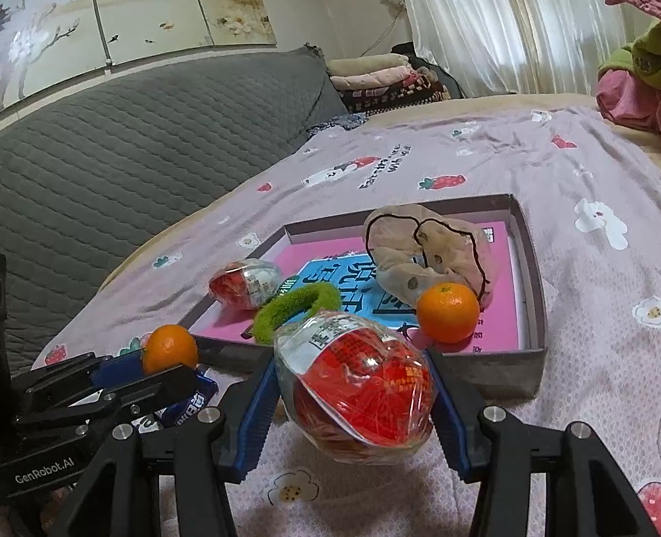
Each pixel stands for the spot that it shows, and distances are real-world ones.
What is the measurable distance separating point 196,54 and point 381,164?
123.4cm

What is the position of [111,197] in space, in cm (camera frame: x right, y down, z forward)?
(-60.0, -19.4, 66.8)

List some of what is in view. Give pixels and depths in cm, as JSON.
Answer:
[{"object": "tray", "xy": [537, 361], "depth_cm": 12.0}]

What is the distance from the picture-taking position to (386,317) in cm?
23.0

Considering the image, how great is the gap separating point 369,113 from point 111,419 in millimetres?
2018

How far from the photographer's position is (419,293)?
0.204 metres

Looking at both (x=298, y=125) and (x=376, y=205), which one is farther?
(x=298, y=125)

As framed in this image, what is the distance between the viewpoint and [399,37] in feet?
6.881

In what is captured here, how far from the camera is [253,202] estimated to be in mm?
674

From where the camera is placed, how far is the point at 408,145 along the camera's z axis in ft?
2.225

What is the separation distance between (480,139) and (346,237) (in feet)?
1.398

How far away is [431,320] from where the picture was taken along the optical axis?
0.176 metres

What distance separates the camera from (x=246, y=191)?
79.1cm

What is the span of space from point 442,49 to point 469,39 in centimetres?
26.3

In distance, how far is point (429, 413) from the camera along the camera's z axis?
0.289 ft

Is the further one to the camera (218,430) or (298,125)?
(298,125)

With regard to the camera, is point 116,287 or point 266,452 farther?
point 116,287

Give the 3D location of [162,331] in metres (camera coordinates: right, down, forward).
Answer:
(-0.093, 0.034, 0.149)
